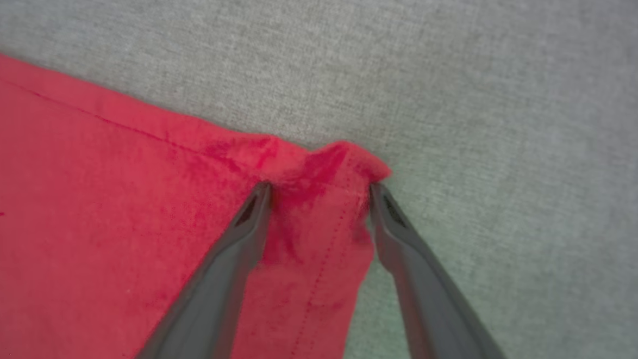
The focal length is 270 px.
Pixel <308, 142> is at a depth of 96 millimeters.
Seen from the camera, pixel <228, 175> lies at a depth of 96 millimeters.
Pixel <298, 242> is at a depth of 97 millimeters.
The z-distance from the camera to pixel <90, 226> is 96 millimeters.
